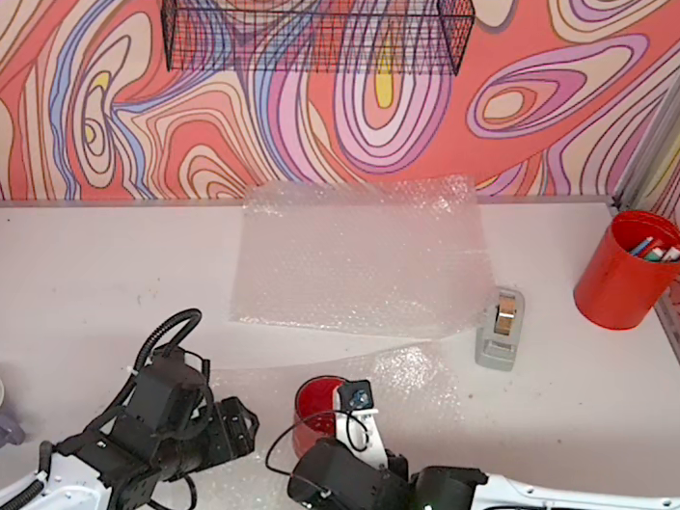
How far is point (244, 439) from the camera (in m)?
0.778
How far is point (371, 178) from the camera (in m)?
1.231
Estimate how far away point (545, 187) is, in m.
1.262
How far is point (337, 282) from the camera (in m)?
1.111
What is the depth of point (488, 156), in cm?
120.5
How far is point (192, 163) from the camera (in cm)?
120.8
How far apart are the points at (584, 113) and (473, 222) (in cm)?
24.4
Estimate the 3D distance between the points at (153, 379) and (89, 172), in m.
0.640
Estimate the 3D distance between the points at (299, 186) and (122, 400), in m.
0.638
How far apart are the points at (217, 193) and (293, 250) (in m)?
0.199
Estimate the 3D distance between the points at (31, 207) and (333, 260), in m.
0.545
